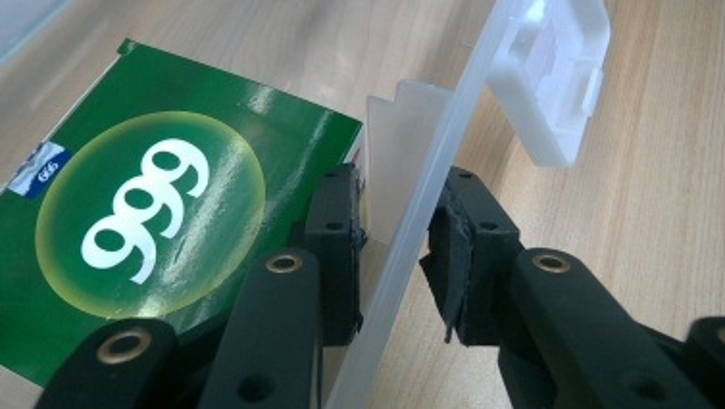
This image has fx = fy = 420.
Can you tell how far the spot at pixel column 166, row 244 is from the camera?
About 3.8 inches

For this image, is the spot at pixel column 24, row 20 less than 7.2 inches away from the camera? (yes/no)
No

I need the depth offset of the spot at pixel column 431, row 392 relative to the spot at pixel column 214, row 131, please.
About 1.8 inches

